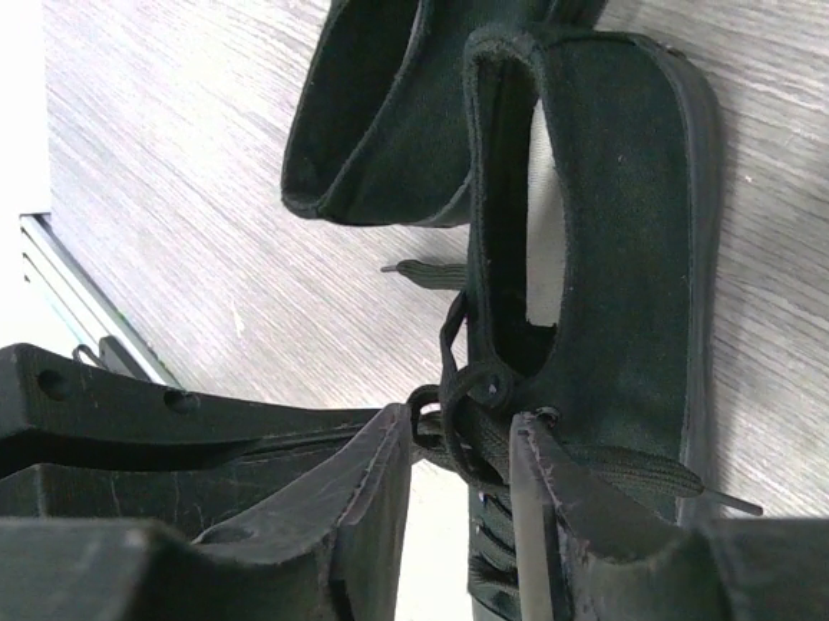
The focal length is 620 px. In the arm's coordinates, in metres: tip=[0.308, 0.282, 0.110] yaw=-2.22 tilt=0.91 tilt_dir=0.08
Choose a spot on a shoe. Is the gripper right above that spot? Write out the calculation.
Shoe: pixel (604, 372)
Going straight down, the gripper lands at: (531, 387)
Offset right in the picture ≈ 0.013 m
Offset up in the picture ≈ 0.003 m
Picture right, in the arm's axes = (cos(yaw), sin(yaw)) = (cos(-2.22), sin(-2.22)) = (-0.605, -0.797)
Picture up, in the arm's axes = (-sin(yaw), cos(yaw)) = (0.797, -0.605)
Move = offset right × picture right + offset up × picture up = 0.013 × (-0.605, -0.797) + 0.003 × (0.797, -0.605) = (-0.005, -0.012) m
Goal = tip + move = (0.308, 0.282) + (-0.005, -0.012) = (0.303, 0.270) m
Distance to move = √((-0.005)² + (-0.012)²) = 0.013 m
Lined up (within 0.02 m)? 0.013 < 0.02, so yes
